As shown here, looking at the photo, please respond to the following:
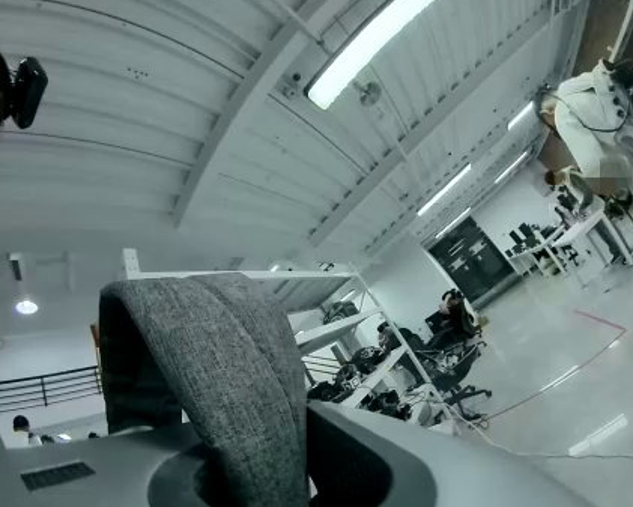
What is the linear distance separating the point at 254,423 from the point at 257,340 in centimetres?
3.2

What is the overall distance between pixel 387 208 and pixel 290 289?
2808 mm

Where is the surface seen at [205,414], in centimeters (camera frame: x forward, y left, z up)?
(6.0, 3.7, -5.3)

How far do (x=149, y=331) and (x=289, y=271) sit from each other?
143.0cm

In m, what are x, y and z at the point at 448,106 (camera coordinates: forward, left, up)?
(2.436, -1.631, 1.855)

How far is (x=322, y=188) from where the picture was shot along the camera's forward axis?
272.3 centimetres

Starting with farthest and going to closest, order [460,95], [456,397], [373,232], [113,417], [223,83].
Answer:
1. [373,232]
2. [460,95]
3. [456,397]
4. [223,83]
5. [113,417]

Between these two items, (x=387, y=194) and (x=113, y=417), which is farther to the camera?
(x=387, y=194)

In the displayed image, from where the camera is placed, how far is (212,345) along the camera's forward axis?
2.87 inches

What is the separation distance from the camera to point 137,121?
110.6 centimetres

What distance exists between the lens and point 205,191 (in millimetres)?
1617

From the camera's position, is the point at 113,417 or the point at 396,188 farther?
the point at 396,188

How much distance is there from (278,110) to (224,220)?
1167mm

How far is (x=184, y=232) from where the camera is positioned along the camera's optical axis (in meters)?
1.76

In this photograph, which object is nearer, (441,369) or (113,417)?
(113,417)

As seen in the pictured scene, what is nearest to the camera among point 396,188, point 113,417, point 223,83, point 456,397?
point 113,417

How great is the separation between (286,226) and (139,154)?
1.87m

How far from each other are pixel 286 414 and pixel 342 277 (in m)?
2.00

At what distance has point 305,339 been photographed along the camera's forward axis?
114.0 centimetres

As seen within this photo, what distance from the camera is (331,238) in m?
3.68

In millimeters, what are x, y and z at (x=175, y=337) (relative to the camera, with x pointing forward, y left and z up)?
(68, 50, -29)

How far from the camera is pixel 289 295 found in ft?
5.85

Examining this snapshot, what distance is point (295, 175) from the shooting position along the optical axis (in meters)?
2.31
